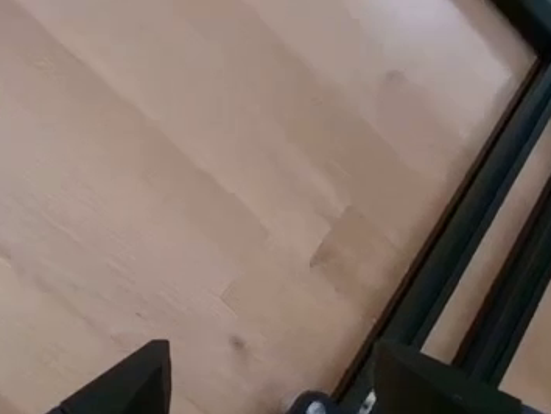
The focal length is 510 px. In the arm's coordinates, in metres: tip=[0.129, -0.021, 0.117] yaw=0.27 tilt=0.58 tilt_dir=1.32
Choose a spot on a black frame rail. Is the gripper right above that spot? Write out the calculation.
Black frame rail: pixel (458, 249)
Where the gripper would land: (165, 351)
Offset right in the picture ~ 0.172 m
Offset up in the picture ~ 0.058 m
Picture right, in the arm's axes = (cos(yaw), sin(yaw)) = (cos(0.27), sin(0.27)) = (0.964, 0.267)
Picture up, in the arm's axes = (-sin(yaw), cos(yaw)) = (-0.267, 0.964)
Move = offset right * picture right + offset up * picture up = 0.172 * (0.964, 0.267) + 0.058 * (-0.267, 0.964) = (0.150, 0.102) m
Target = tip + move = (0.129, -0.021) + (0.150, 0.102) = (0.279, 0.081) m
Distance to move = sqrt(0.150**2 + 0.102**2) = 0.181 m
Lined up (within 0.02 m)? 0.181 >= 0.02, so no
